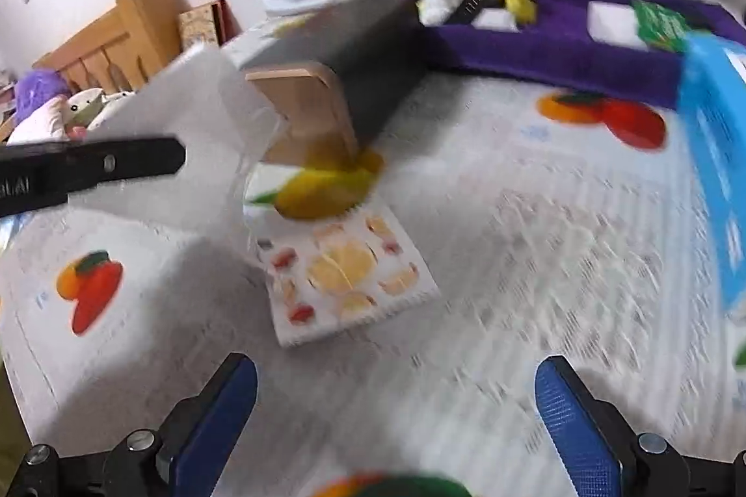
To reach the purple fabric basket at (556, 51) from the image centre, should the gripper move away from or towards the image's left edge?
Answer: away from
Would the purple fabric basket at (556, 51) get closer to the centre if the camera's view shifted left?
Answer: no
